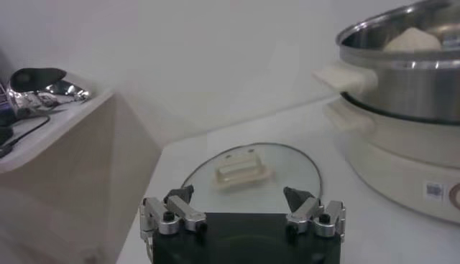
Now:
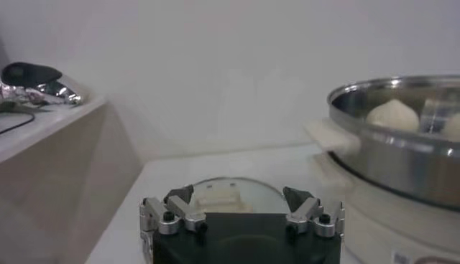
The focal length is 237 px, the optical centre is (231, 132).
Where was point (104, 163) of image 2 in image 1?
[125, 153]
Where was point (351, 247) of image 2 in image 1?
[381, 189]
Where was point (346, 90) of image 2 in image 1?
[356, 28]
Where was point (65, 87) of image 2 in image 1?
[72, 85]
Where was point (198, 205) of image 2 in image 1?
[219, 174]
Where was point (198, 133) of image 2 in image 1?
[209, 108]
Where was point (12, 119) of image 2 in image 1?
[30, 124]
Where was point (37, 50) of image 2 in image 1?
[37, 53]
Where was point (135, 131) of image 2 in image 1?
[147, 117]
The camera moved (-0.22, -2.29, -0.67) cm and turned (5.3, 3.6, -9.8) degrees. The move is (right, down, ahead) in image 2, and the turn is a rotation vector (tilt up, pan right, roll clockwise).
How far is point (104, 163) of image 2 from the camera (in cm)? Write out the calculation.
Match in image 1: (125, 153)
Lens distortion: small
Corrected for the turn = (125, 153) rotated by (-5.3, -3.6, 9.8) degrees = (102, 156)
Shift in y = 156 − 163 = -7 px, too small to triangulate
Estimated depth ≈ 72.2 cm
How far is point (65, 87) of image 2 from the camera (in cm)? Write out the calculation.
Match in image 1: (72, 85)
Lens distortion: small
Corrected for the turn = (72, 85) rotated by (-5.3, -3.6, 9.8) degrees = (62, 78)
Shift in y = 78 − 87 = -9 px, too small to triangulate
Estimated depth ≈ 56.6 cm
